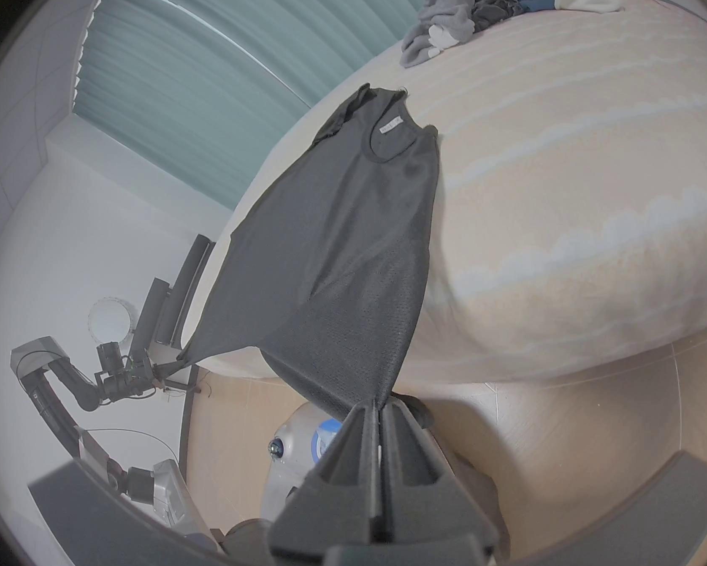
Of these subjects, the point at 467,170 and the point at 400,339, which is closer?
the point at 400,339

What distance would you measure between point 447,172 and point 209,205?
9.658 ft

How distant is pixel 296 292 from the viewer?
218 millimetres

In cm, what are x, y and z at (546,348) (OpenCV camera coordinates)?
(13.3, 4.5, 11.5)

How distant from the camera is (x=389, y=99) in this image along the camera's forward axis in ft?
0.921

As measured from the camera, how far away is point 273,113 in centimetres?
146.0

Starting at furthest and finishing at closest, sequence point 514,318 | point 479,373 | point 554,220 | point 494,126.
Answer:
1. point 479,373
2. point 494,126
3. point 514,318
4. point 554,220

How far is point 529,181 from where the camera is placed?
9.6cm

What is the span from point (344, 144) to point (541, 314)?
13.11 inches

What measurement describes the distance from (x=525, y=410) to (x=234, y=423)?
1443 mm

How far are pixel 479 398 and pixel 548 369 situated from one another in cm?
31.6

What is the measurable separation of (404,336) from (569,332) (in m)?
0.108

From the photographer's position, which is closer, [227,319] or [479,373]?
[479,373]

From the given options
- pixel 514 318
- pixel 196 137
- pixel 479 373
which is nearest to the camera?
pixel 514 318

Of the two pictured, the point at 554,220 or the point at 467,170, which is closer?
the point at 554,220

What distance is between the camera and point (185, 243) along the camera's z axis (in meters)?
2.083

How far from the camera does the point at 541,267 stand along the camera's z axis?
8.5 cm

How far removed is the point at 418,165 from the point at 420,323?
0.412 ft

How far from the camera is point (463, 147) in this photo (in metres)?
0.144

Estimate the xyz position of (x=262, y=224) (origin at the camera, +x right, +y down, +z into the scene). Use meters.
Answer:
(-0.183, -0.117, 0.420)

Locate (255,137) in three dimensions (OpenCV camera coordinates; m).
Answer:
(-0.888, -1.281, 1.660)

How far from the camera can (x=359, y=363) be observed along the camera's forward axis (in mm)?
119

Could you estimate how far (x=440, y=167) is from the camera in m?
0.151
